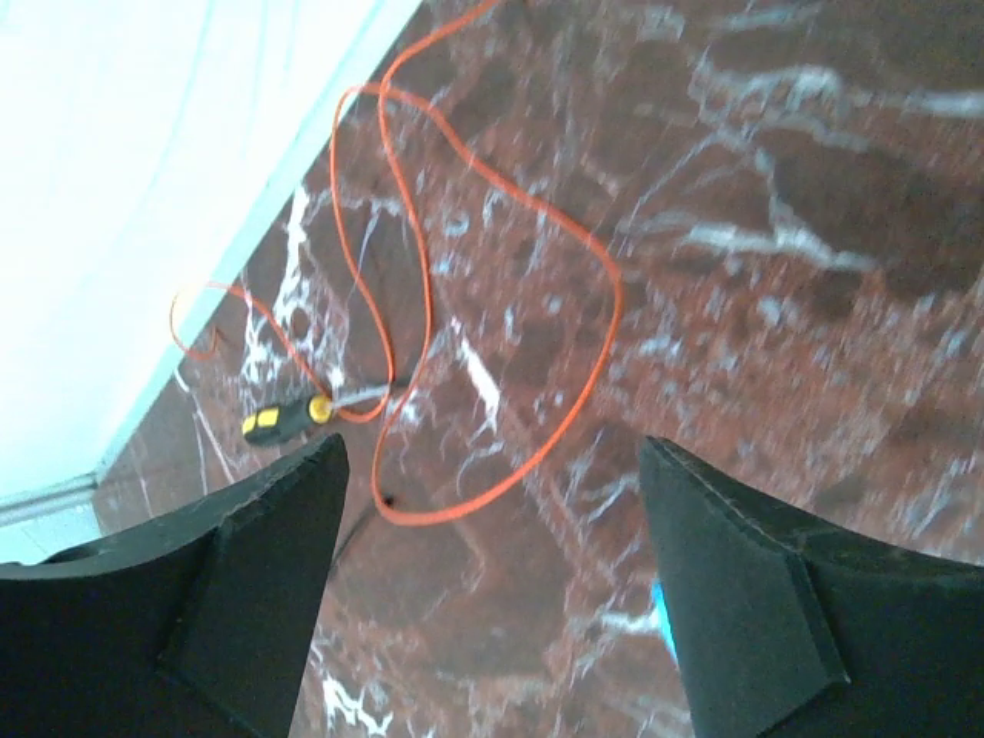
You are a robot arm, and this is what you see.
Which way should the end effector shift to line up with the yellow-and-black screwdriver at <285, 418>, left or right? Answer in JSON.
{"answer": "left"}
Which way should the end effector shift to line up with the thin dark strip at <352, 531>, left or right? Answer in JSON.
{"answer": "left"}
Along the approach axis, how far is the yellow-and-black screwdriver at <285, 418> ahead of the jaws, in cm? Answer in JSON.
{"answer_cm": 12.9}
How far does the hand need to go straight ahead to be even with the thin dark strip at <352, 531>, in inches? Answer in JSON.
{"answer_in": 3.1}
